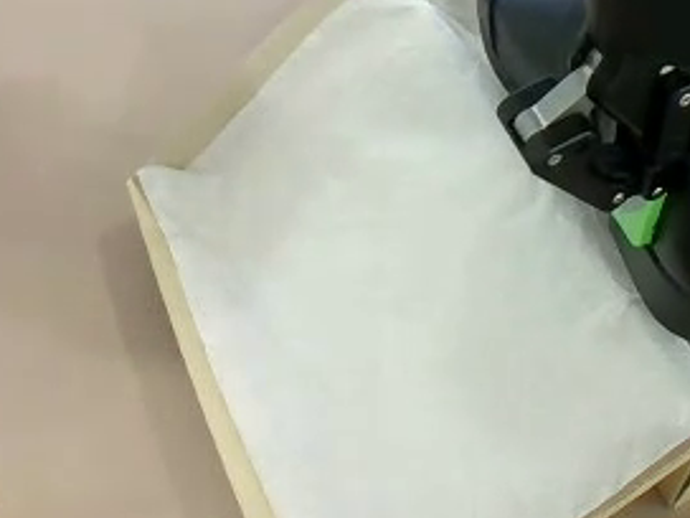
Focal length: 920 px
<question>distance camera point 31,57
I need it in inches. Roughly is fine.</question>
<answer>Around 30 inches</answer>
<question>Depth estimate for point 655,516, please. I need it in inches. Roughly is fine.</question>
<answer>Around 17 inches</answer>
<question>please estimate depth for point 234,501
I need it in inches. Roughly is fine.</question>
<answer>Around 20 inches</answer>
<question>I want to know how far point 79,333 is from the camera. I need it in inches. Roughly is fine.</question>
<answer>Around 24 inches</answer>
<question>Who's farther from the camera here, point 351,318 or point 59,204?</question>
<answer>Point 59,204</answer>
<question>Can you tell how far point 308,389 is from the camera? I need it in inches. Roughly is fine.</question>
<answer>Around 19 inches</answer>
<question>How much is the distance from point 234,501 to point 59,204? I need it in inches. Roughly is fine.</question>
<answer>Around 11 inches</answer>
